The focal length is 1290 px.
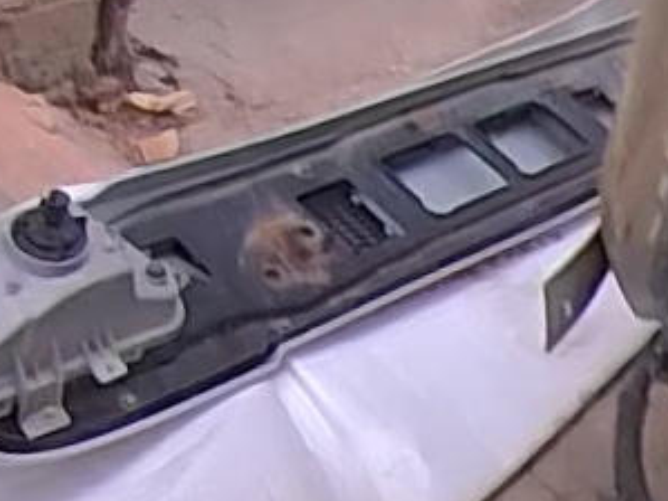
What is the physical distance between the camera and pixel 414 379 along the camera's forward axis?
4.651 feet

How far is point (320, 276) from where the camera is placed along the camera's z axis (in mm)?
1442

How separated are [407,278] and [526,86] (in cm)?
48.6

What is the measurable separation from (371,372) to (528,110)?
1.938ft

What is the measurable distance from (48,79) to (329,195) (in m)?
0.508

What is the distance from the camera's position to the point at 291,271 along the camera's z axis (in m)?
1.430

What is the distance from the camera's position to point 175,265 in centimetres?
131.4

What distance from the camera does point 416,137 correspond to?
174.9 centimetres

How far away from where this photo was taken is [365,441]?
131.6 centimetres

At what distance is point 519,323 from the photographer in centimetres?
154.2

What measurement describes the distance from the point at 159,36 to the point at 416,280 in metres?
0.806

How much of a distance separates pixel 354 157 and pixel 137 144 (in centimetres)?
38.5

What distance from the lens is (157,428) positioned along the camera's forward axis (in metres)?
1.197

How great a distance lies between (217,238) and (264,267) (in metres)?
0.087

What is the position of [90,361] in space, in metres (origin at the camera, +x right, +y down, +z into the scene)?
(-0.220, 0.100, 1.165)

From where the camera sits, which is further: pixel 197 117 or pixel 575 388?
pixel 197 117

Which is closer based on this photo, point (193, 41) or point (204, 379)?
point (204, 379)

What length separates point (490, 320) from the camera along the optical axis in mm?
1536

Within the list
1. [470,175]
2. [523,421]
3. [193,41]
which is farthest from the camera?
[193,41]

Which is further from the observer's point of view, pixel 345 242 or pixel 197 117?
pixel 197 117

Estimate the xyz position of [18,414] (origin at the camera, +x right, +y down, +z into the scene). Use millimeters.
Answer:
(-274, 143, 1120)

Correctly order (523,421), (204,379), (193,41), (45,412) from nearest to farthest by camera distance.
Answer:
1. (45,412)
2. (204,379)
3. (523,421)
4. (193,41)

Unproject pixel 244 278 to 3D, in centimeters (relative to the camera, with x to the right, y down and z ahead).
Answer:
(-9.6, 3.0, 139.1)
